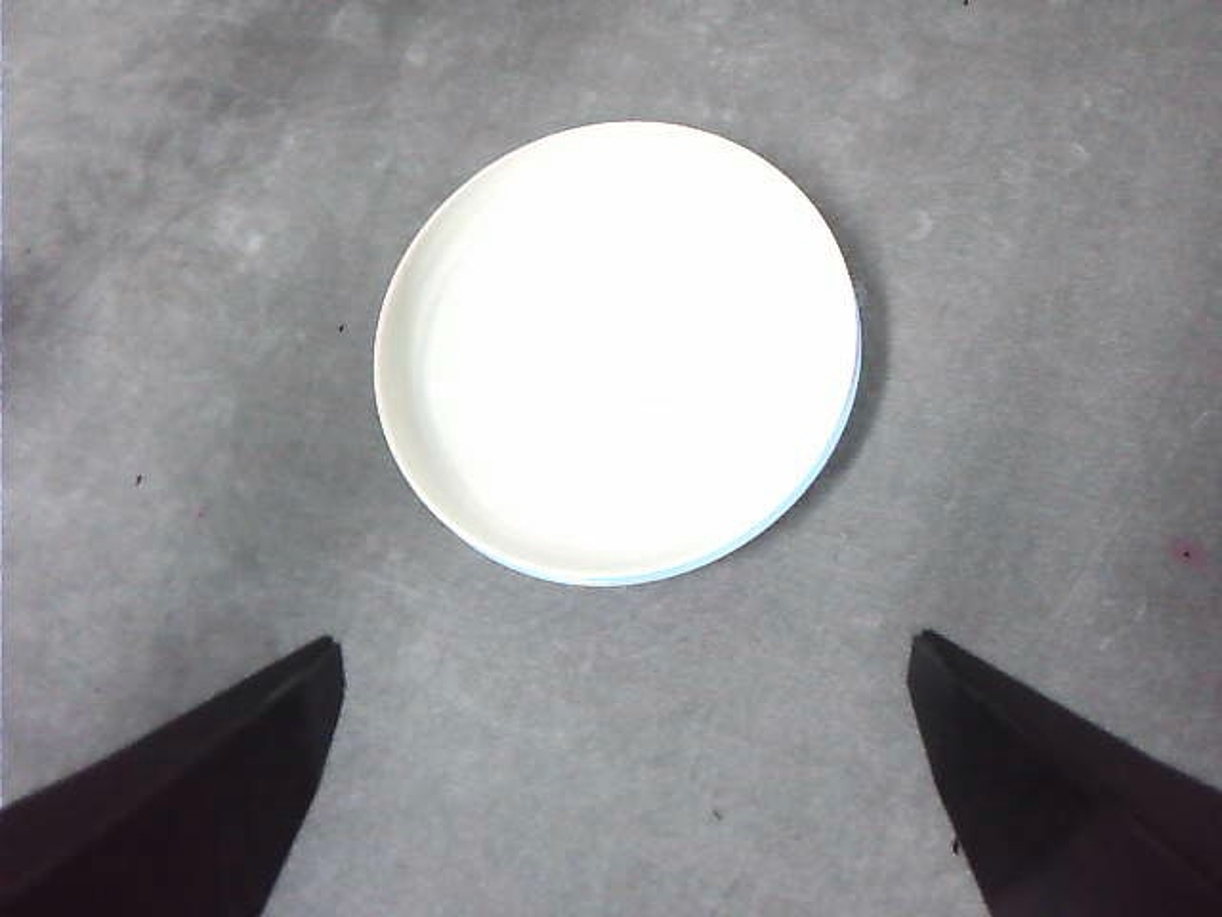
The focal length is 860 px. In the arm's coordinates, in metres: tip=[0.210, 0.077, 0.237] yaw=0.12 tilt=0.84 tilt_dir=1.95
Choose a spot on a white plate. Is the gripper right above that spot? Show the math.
White plate: pixel (615, 346)
Going straight down, the gripper lands at: (784, 780)
Offset right in the picture ≈ -0.061 m
Offset up in the picture ≈ 0.180 m
Picture right, in the arm's axes = (cos(yaw), sin(yaw)) = (cos(0.12), sin(0.12)) = (0.993, 0.120)
Picture up, in the arm's axes = (-sin(yaw), cos(yaw)) = (-0.120, 0.993)
Move = offset right × picture right + offset up × picture up = -0.061 × (0.993, 0.120) + 0.180 × (-0.120, 0.993) = (-0.082, 0.171) m
Goal = tip + move = (0.210, 0.077) + (-0.082, 0.171) = (0.128, 0.248) m
Distance to move = √((-0.082)² + 0.171²) = 0.190 m
Lined up (within 0.02 m)? 0.190 ≥ 0.02, so no
